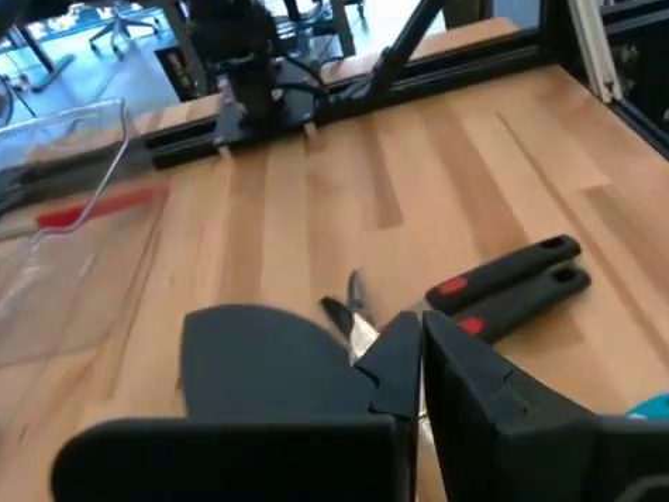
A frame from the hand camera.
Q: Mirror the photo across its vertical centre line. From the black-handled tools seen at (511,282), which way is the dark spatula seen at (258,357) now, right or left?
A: right
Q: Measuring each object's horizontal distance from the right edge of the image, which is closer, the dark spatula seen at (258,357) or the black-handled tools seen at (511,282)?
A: the black-handled tools
